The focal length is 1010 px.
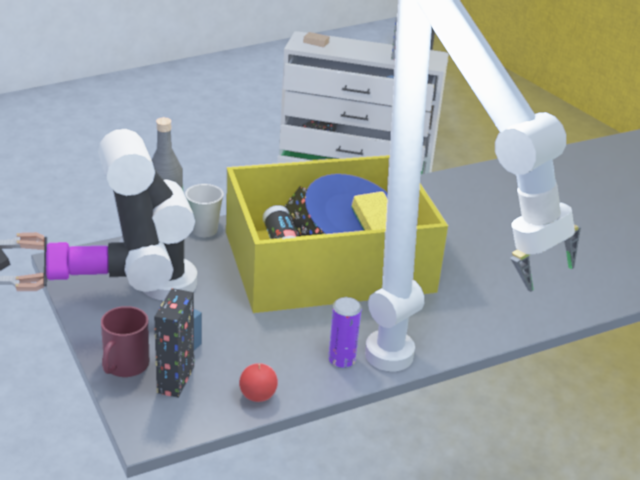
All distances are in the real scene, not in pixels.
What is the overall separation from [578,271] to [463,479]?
2.822 feet

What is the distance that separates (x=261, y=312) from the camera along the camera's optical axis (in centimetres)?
204.9

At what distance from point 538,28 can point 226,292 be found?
10.936ft

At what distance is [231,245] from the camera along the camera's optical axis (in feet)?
7.287

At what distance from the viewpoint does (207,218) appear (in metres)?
2.226

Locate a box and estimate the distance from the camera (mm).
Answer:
[174,342], 1755 mm

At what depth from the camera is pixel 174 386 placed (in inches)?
71.36

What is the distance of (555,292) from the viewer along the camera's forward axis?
2.174m

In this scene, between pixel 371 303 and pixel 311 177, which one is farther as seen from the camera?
pixel 311 177

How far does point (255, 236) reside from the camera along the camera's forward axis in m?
1.972

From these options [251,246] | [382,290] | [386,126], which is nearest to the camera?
[382,290]

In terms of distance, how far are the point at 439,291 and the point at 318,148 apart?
1.721m

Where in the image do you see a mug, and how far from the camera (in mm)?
[125, 347], 1823 mm

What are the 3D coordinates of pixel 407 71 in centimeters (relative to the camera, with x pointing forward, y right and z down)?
(162.5, 14.1, -27.1)

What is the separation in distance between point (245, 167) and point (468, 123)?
104.24 inches

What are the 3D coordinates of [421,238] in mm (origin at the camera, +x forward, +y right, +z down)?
(2050, 206, -3)

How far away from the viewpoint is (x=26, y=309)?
10.936ft

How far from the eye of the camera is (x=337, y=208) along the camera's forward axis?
2.150m
